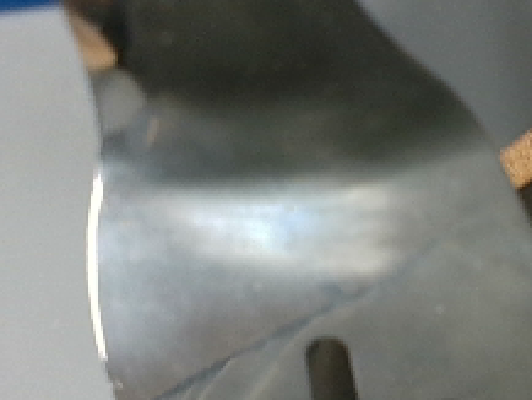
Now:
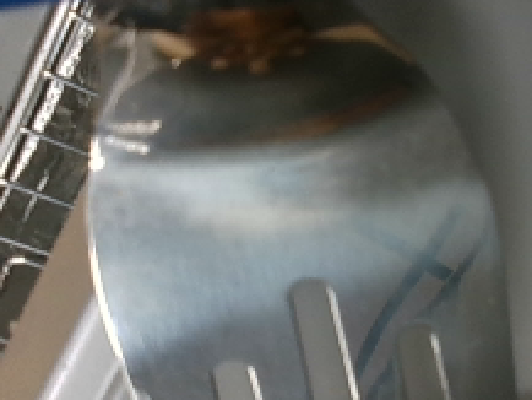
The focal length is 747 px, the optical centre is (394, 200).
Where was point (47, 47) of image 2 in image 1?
out of view
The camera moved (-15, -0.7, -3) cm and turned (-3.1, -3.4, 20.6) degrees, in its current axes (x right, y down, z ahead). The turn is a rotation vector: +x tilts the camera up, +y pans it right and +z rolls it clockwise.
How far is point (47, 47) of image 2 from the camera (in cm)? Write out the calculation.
Same point in image 1: out of view, so can't triangulate
Estimated depth ≈ 25.3 cm
